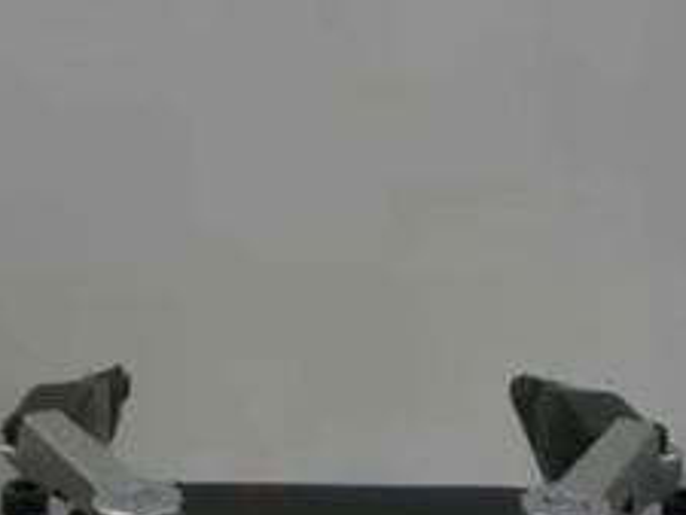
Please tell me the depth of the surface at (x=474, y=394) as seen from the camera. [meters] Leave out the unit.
0.75
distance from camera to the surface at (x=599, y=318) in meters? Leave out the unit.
0.72
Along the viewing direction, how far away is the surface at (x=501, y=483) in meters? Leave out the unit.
0.75
